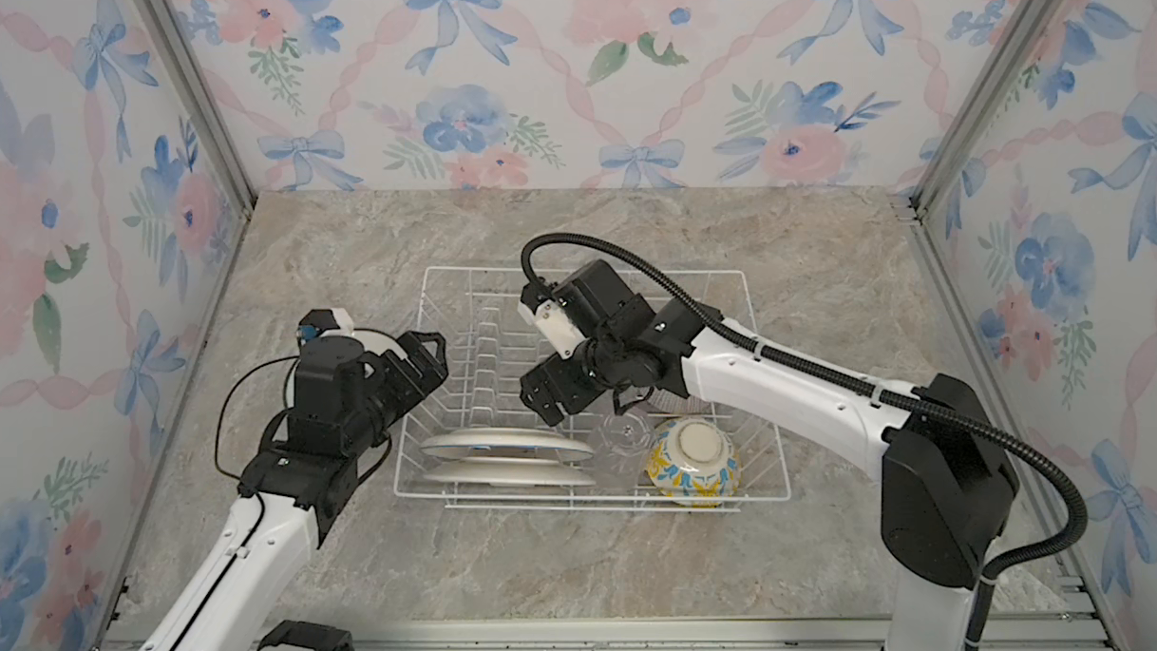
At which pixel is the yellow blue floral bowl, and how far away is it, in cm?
(692, 462), 85.1 cm
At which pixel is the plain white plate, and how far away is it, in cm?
(510, 469), 93.0 cm
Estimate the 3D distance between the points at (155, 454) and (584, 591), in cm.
62.1
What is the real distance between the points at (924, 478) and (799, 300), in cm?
65.8
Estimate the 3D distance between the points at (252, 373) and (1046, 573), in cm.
93.4
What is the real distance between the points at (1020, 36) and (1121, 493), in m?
0.603
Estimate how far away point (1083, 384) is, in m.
0.903
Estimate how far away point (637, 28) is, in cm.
101.3
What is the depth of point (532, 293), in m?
0.786
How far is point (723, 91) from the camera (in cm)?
109.5
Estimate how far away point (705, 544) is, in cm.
86.5
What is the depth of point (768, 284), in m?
1.110
